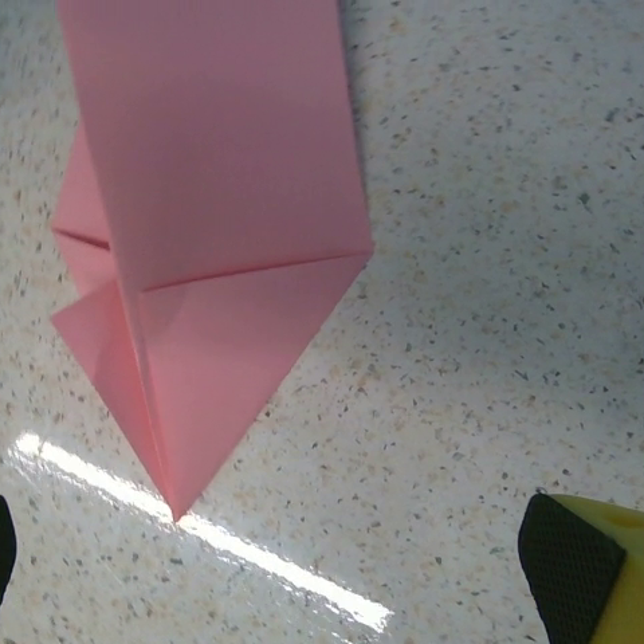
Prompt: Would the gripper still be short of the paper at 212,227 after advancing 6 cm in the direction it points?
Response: yes

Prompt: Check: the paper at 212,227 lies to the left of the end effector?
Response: yes

